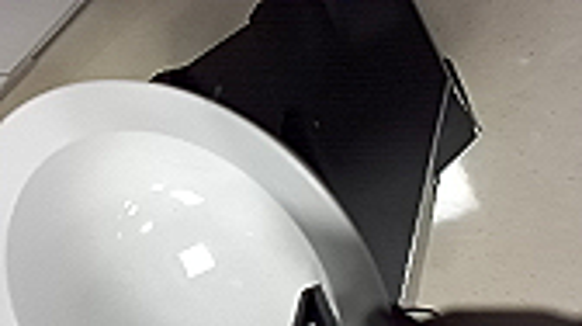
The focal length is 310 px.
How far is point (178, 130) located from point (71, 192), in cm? It's about 7.2 cm.
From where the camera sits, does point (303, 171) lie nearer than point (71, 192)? Yes.
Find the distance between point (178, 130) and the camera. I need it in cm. Around 14.4 cm.
